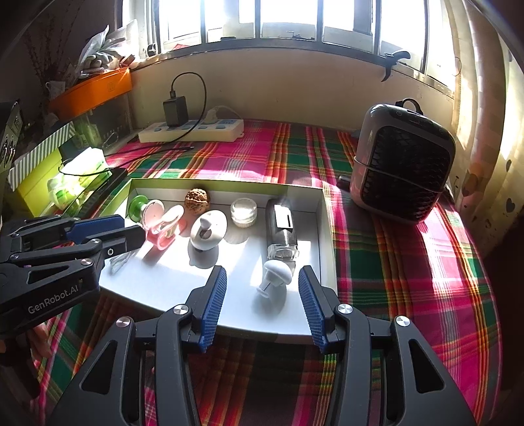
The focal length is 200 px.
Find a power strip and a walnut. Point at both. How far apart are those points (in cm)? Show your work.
Power strip: pixel (224, 130), depth ≈ 35.3 cm
Walnut: pixel (197, 200), depth ≈ 20.4 cm
Offset across the image ≈ 14.9 cm
Depth offset = 35.3 - 20.4 = 14.9 cm
Straight-line distance = √(offset across the image² + depth offset²) = √(14.9² + 14.9²) = 21.1 cm
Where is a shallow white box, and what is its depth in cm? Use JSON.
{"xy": [157, 280], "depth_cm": 16.4}
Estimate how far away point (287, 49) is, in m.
0.33
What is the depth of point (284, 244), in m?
0.17
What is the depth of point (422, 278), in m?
0.16
